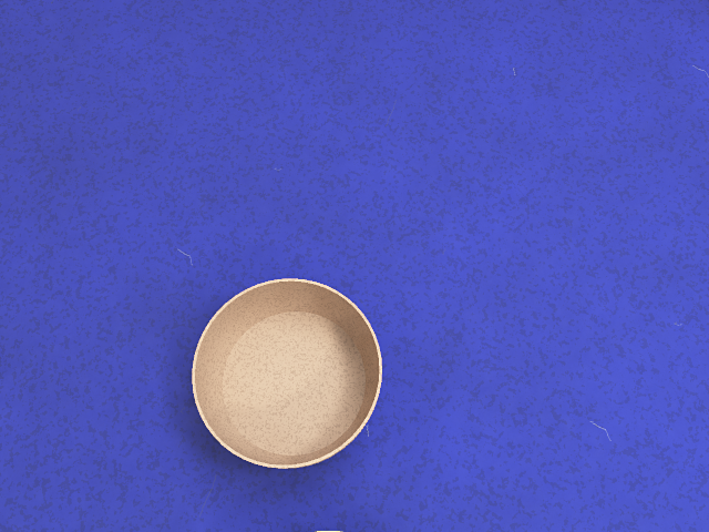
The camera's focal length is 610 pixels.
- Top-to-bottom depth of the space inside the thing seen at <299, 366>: 4 cm
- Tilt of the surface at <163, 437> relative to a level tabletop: 0°
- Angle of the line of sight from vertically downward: 20°
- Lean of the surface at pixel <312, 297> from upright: 9°
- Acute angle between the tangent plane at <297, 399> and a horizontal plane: 0°
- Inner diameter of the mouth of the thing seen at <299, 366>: 10 cm
